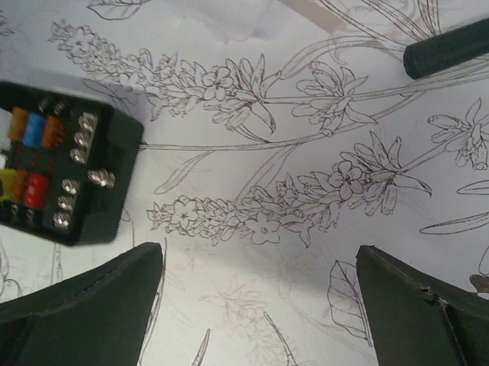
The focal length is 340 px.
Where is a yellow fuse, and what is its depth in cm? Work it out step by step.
Position in the image: (6, 174)
Edge pixels: (5, 169), (5, 199)
Apparent size = 199 - 169 = 30 px
Physical size ≈ 1.8 cm
Distance = focal length · physical size / apparent size = 340 · 1.8 / 30 = 20.4 cm
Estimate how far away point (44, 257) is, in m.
0.233
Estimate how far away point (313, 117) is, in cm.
20.4
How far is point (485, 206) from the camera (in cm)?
18.4
